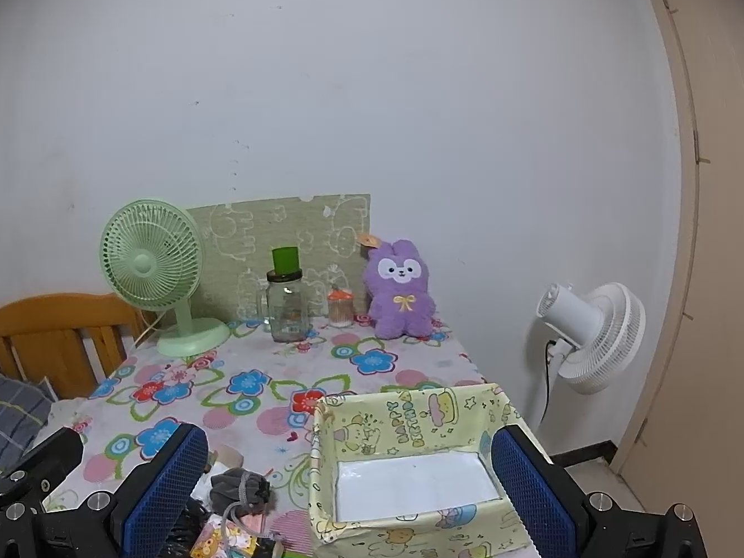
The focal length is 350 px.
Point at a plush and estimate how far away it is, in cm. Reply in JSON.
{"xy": [396, 275], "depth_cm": 68.5}
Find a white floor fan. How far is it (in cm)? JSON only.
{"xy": [601, 326], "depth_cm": 63.4}
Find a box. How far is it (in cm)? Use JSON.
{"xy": [408, 457], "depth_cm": 36.6}
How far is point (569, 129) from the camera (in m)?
0.64
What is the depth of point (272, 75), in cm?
59.1
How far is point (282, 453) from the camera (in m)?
0.40
